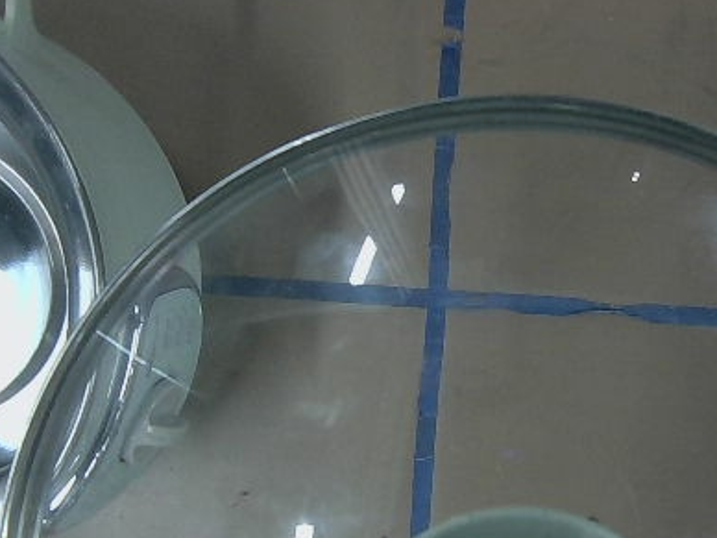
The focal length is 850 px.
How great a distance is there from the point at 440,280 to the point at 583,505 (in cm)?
14.0

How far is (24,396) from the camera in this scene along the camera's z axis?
0.412m

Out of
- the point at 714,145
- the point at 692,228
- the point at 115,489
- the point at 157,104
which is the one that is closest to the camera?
the point at 714,145

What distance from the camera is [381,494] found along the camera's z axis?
441mm

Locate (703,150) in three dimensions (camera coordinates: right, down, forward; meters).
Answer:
(0.079, -0.027, 0.190)

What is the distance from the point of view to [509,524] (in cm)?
15.3

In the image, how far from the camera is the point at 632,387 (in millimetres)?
426

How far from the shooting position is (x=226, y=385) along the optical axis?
0.424 meters

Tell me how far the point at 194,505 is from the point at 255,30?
0.236 m

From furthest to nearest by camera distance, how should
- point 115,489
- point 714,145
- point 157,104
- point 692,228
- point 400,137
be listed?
point 157,104 → point 692,228 → point 115,489 → point 400,137 → point 714,145

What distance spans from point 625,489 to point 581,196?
154 millimetres

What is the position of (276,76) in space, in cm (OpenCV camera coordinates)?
(-4.0, -9.5, 44.0)

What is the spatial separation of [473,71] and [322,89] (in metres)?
0.076

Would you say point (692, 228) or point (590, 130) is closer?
point (590, 130)

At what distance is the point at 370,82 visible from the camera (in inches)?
17.12

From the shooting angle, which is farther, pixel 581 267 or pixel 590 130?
pixel 581 267

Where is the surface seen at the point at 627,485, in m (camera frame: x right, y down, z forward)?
(0.140, 0.113, 0.429)

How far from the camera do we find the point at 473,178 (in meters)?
0.423

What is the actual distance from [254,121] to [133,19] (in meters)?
0.076

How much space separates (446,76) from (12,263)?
0.224 m

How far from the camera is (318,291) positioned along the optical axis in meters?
0.427

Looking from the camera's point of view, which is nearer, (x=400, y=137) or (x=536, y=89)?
(x=400, y=137)

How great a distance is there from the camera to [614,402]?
42.8cm
